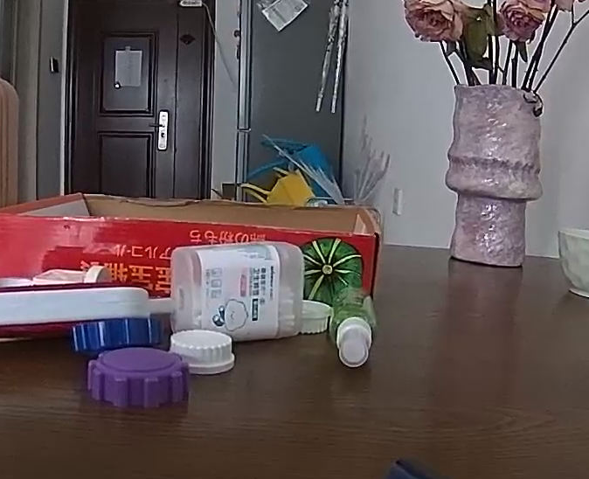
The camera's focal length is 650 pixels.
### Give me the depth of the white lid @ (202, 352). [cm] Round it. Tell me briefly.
The depth at the white lid @ (202, 352) is 37 cm.

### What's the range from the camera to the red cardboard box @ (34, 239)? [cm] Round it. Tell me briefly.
The depth of the red cardboard box @ (34, 239) is 49 cm.

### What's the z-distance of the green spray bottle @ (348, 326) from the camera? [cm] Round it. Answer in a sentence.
From the lens, the green spray bottle @ (348, 326) is about 40 cm away.

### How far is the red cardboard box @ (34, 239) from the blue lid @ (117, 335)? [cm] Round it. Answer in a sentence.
The distance from the red cardboard box @ (34, 239) to the blue lid @ (117, 335) is 18 cm.

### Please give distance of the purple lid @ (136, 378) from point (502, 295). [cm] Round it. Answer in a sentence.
The distance separating the purple lid @ (136, 378) and point (502, 295) is roughly 46 cm.

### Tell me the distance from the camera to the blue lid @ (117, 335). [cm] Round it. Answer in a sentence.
Measured from the camera, the blue lid @ (117, 335) is 36 cm away.

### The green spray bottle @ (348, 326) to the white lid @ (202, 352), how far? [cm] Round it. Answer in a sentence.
The estimated distance from the white lid @ (202, 352) to the green spray bottle @ (348, 326) is 9 cm.

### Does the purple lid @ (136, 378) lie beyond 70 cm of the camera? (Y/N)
N

